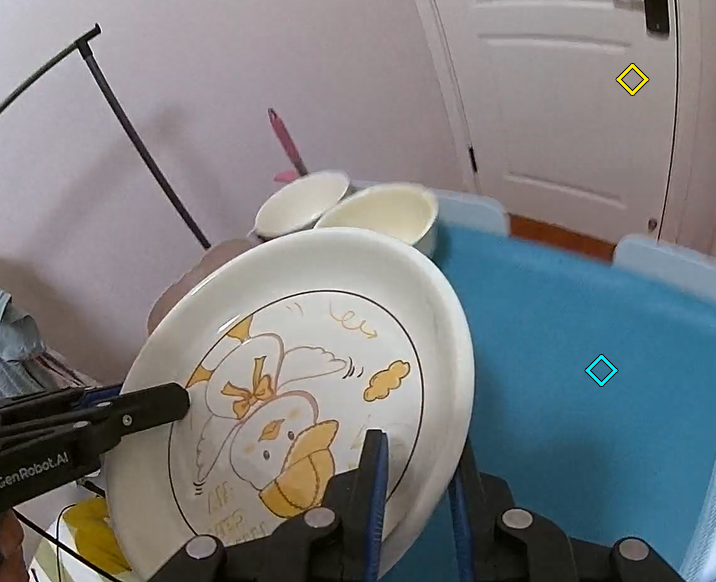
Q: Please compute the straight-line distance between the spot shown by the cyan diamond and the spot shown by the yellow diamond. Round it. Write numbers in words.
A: one hundred two centimetres
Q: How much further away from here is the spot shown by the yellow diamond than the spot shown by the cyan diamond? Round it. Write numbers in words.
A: fifty-four centimetres
